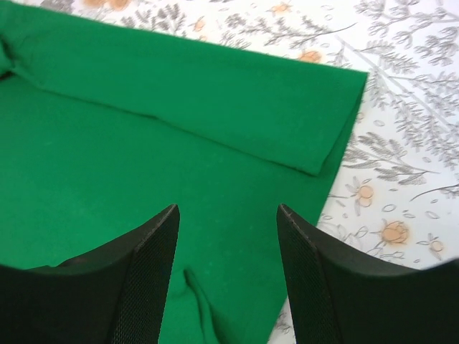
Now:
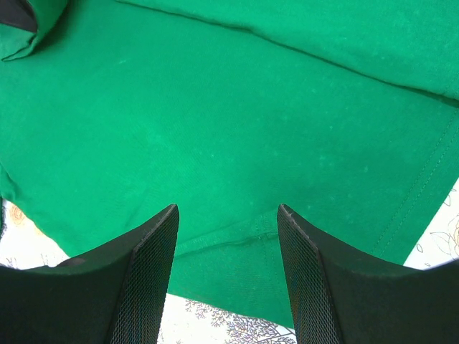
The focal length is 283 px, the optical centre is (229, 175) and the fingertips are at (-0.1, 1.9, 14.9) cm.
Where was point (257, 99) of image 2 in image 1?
[164, 174]
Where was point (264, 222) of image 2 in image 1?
[174, 282]
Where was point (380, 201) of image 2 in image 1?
[264, 253]
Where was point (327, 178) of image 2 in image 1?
[222, 238]
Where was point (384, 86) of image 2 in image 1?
[257, 161]
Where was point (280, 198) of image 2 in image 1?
[186, 258]
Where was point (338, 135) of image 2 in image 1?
[228, 202]
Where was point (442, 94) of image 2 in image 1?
[294, 167]
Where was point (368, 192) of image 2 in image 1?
[254, 247]
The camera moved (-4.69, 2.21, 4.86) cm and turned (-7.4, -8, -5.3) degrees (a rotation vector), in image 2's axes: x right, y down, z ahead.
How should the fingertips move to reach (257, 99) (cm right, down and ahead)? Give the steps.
In image 1: (164, 174)
Lens distortion: small
Corrected for the turn = (164, 174) rotated by (7.4, 8, 5.3) degrees = (206, 133)
Parallax in x = 206 - 257 = -51 px
Pixels from centre = 206 - 229 = -23 px
Depth = (focal length · move right - pixels from centre · move ahead) / parallax = (283 · (-4.69) - (-23) · 4.86) / (-51) = (-1327.27 - (-111.78)) / (-51) = -1215.49 / (-51) = 23.8 cm
Right of the camera = (x - centre x) · depth / focal length = (257 - 229) · 23.8 / 283 = 2.4 cm
Down from the camera = (y - centre y) · depth / focal length = (99 - 175) · 23.8 / 283 = -6.4 cm
Offset = (right, down, depth) - fingertips = (2.4, -6.4, 23.8) - (-0.1, 1.9, 14.9) = (2.5, -8.3, 8.9) cm
Would the fingertips close on that exact spot? no
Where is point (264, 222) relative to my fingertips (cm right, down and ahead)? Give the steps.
In image 1: (174, 282)
Lens distortion: small
Corrected for the turn = (174, 282) rotated by (7.4, 8, 5.3) degrees = (208, 237)
Parallax in x = 208 - 264 = -56 px
Pixels from centre = 208 - 229 = -21 px
Depth = (focal length · move right - pixels from centre · move ahead) / parallax = (283 · (-4.69) - (-21) · 4.86) / (-56) = (-1327.27 - (-102.06)) / (-56) = -1225.21 / (-56) = 21.9 cm
Right of the camera = (x - centre x) · depth / focal length = (264 - 229) · 21.9 / 283 = 2.7 cm
Down from the camera = (y - centre y) · depth / focal length = (222 - 175) · 21.9 / 283 = 3.6 cm
Offset = (right, down, depth) - fingertips = (2.7, 3.6, 21.9) - (-0.1, 1.9, 14.9) = (2.8, 1.7, 7.0) cm
Would the fingertips close on that exact spot? no
